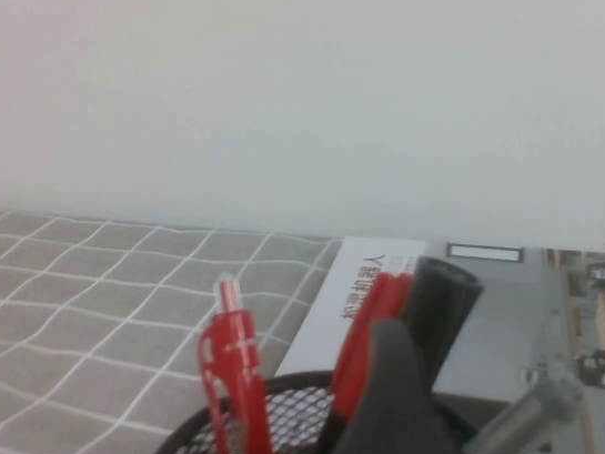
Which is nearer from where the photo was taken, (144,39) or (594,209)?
(594,209)

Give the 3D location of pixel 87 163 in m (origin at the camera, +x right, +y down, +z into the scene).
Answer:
(-0.172, -0.051, 0.535)

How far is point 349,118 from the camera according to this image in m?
0.447

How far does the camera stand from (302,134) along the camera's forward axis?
1.519 ft

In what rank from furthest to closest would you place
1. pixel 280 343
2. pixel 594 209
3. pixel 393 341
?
1. pixel 594 209
2. pixel 280 343
3. pixel 393 341

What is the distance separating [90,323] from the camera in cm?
40.6

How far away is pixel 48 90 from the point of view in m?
0.516

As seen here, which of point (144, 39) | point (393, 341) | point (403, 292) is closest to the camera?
point (393, 341)

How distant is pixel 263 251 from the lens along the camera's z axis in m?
0.464

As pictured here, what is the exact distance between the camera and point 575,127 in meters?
0.406

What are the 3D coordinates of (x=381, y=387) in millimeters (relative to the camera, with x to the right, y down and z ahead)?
(10, 21, 87)

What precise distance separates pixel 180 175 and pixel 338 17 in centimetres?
17.2

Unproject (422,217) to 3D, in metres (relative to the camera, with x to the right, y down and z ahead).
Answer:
(0.082, -0.007, 0.460)

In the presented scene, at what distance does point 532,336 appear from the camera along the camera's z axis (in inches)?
12.95

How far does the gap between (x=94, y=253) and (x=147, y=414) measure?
18.8cm

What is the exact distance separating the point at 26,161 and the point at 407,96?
1.057 ft

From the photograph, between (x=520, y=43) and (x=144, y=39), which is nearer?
(x=520, y=43)

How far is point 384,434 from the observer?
77 mm

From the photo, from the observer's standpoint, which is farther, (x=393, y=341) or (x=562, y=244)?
(x=562, y=244)

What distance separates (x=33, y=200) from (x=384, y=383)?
1.774 feet

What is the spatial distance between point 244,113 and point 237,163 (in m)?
0.039

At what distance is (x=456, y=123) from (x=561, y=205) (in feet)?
0.272

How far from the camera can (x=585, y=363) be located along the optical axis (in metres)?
0.307
